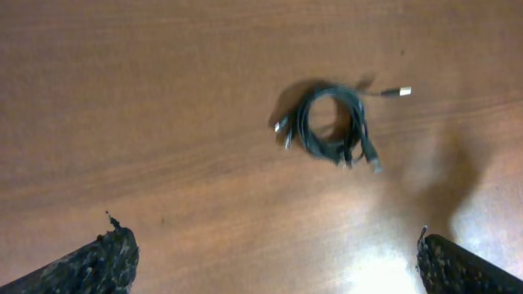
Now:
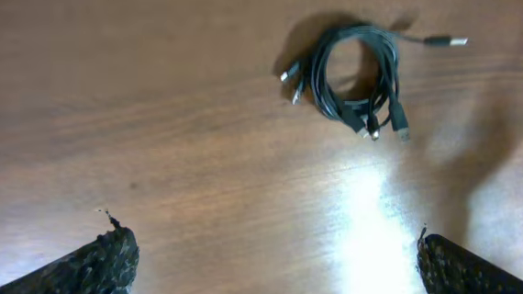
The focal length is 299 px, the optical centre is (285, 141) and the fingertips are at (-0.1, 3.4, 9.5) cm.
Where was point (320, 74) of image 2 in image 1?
[304, 122]
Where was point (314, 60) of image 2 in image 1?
[298, 112]
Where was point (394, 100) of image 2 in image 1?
[364, 138]
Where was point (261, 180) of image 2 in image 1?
[265, 212]
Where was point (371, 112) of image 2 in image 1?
[347, 149]
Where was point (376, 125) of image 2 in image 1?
[351, 158]
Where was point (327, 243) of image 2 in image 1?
[327, 270]
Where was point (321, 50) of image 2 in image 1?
[303, 105]
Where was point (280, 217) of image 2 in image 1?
[283, 245]
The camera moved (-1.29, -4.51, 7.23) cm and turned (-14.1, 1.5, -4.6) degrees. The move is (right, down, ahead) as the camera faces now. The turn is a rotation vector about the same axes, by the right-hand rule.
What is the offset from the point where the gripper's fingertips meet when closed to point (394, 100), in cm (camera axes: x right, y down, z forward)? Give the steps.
In image 1: (364, 138)
Lens distortion: small
With the camera's turn undone = (364, 138) rotated by (14.1, -1.5, 4.6) degrees = (361, 69)
Disparity in x = 361 - 394 = -33 px
Pixels from centre = 361 - 285 = 76 px
Depth = (focal length · move right - pixels from centre · move ahead) / disparity = (299 · (-1.29) - 76 · 7.23) / (-33) = (-385.71 - 549.48) / (-33) = -935.19 / (-33) = 28.3 cm
Right of the camera = (x - centre x) · depth / focal length = (394 - 285) · 28.3 / 299 = 10.3 cm
Down from the camera = (y - centre y) · depth / focal length = (100 - 141) · 28.3 / 299 = -3.9 cm
Offset = (right, down, depth) - fingertips = (10.3, -3.9, 28.3) - (-0.1, 3.4, 9.5) = (10.4, -7.3, 18.8) cm
Between the fingers? no
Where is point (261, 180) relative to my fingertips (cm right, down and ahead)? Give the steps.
In image 1: (265, 212)
Lens distortion: small
With the camera's turn undone = (265, 212) rotated by (14.1, -1.5, 4.6) degrees = (255, 135)
Disparity in y = 135 - 180 = -45 px
Pixels from centre = 135 - 141 = -6 px
Depth = (focal length · move down - pixels from centre · move ahead) / disparity = (299 · (-4.51) - (-6) · 7.23) / (-45) = (-1348.49 - (-43.38)) / (-45) = -1305.11 / (-45) = 29.0 cm
Right of the camera = (x - centre x) · depth / focal length = (261 - 285) · 29.0 / 299 = -2.3 cm
Down from the camera = (y - centre y) · depth / focal length = (180 - 141) · 29.0 / 299 = 3.8 cm
Offset = (right, down, depth) - fingertips = (-2.3, 3.8, 29.0) - (-0.1, 3.4, 9.5) = (-2.2, 0.4, 19.5) cm
Between the fingers? no
